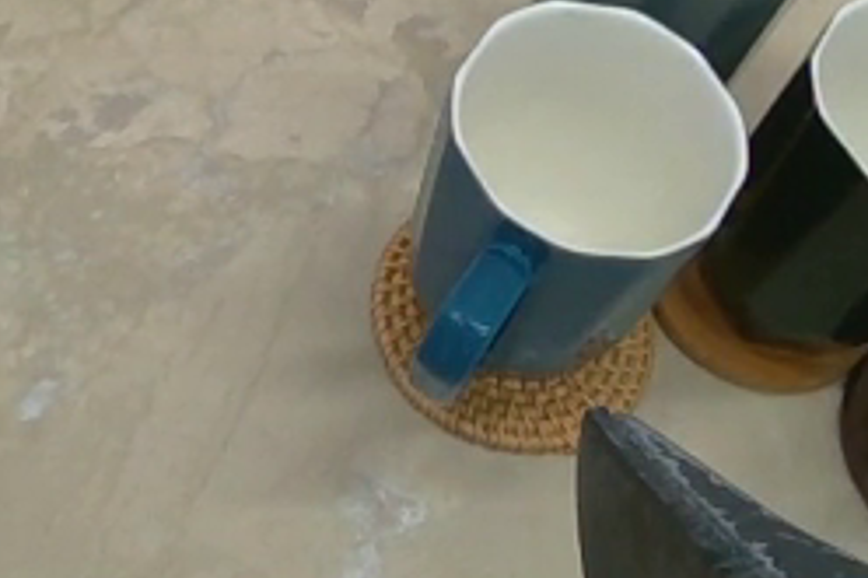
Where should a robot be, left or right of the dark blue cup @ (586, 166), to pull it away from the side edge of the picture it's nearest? Left.
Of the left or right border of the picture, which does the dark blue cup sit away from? Left.
